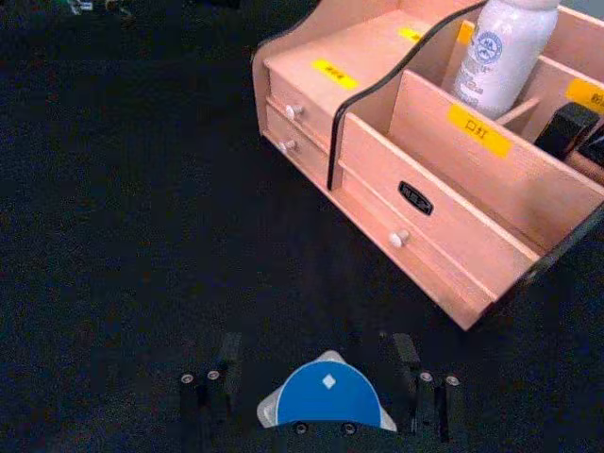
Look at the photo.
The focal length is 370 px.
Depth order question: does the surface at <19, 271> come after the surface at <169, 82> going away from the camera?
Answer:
No.
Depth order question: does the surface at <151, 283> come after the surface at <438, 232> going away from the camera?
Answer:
Yes.
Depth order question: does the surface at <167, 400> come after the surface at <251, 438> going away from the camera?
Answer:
Yes.
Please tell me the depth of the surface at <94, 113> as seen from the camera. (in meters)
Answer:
0.418 m.
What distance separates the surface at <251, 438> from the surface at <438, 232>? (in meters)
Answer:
0.193 m.
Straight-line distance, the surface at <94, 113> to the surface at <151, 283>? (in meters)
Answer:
0.243 m.
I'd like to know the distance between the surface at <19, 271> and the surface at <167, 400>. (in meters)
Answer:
0.170 m.
